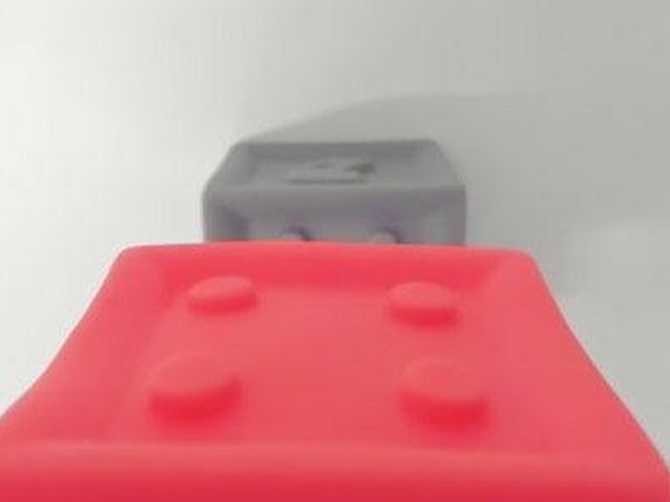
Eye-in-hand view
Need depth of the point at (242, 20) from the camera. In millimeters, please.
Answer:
217 millimeters
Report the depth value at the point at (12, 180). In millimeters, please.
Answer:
230 millimeters
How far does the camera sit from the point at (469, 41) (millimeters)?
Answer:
217 millimeters
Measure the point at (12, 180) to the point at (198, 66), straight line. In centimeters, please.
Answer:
6.0 centimeters
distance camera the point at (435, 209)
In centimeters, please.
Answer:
17.6 centimeters
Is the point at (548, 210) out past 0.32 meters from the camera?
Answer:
no
